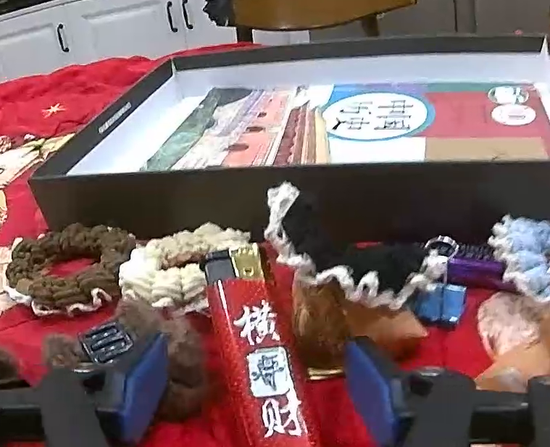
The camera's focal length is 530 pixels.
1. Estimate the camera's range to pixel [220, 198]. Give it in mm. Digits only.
257
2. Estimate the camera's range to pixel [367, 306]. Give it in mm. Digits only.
175
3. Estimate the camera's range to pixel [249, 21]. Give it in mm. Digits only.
1131
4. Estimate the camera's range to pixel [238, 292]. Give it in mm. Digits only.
186
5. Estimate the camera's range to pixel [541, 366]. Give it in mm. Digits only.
142
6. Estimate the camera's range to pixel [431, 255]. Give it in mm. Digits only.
192
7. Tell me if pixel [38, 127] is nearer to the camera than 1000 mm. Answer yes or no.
Yes.
